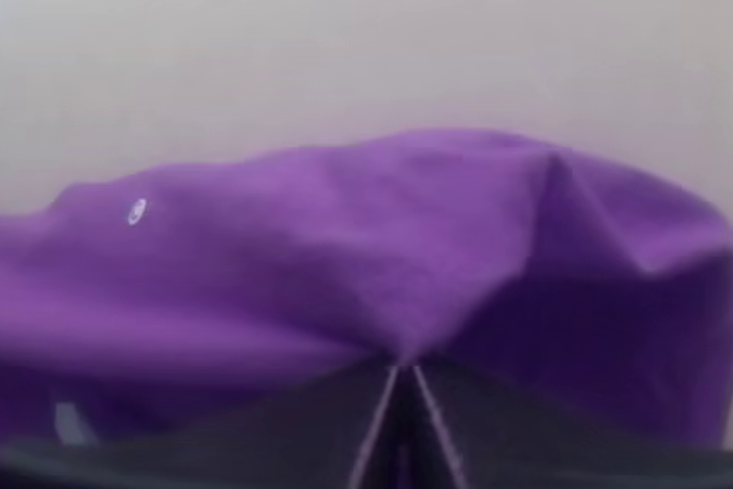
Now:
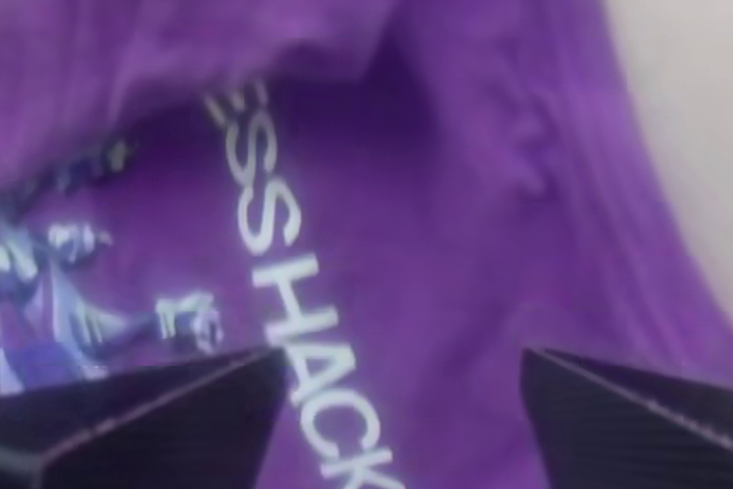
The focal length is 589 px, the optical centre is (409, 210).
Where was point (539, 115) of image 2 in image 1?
out of view
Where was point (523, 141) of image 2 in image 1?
out of view
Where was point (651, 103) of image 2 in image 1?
out of view
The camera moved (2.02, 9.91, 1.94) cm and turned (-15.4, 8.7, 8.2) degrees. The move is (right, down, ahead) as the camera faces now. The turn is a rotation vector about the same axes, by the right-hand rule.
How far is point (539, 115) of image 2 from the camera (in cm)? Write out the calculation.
In image 1: out of view, so can't triangulate
Depth by eye ~ 16.9 cm
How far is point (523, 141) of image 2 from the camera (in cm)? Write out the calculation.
In image 1: out of view, so can't triangulate
Depth by eye ~ 16.9 cm
